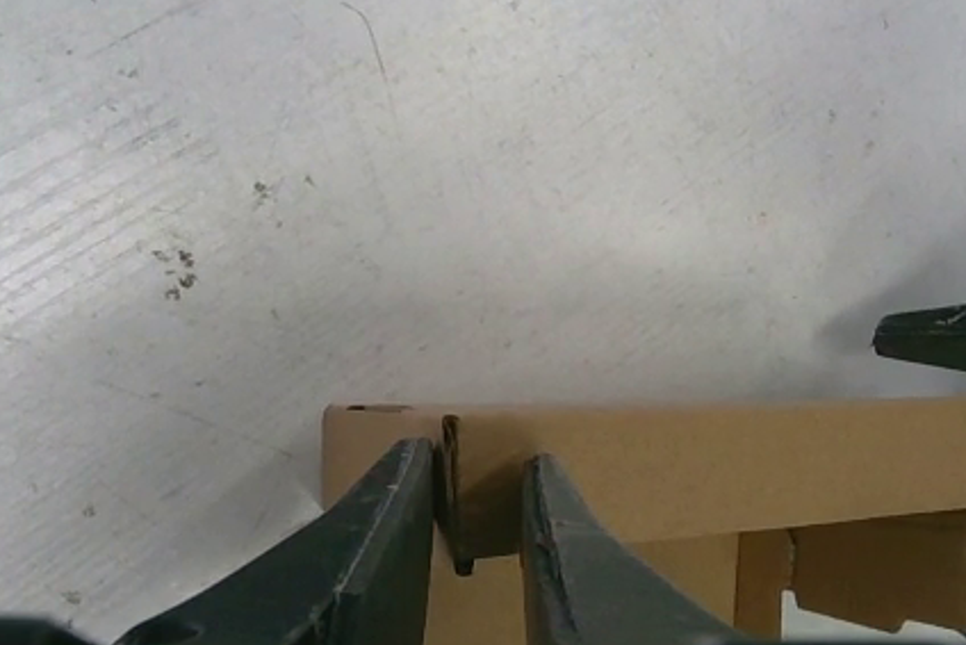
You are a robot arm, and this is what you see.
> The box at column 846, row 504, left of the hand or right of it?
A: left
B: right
B
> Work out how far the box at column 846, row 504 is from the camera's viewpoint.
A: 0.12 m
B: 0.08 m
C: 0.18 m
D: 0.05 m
C
